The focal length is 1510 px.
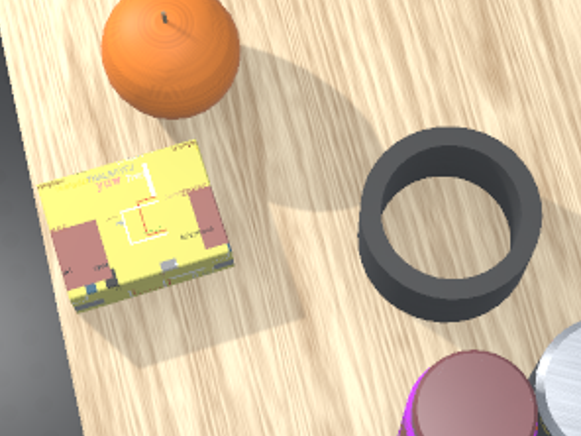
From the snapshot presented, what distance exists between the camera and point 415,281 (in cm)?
79.5

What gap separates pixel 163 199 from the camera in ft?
2.730

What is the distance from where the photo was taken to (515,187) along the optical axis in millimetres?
813

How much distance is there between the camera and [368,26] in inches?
35.30
